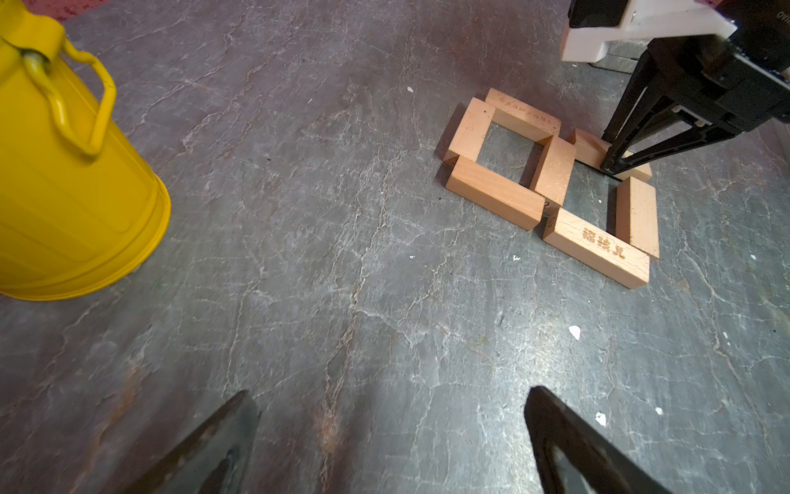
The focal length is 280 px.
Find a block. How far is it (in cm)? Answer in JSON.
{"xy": [577, 237], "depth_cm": 21.3}
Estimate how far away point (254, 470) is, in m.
0.13
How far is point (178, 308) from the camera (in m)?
0.16
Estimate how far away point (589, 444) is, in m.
0.07
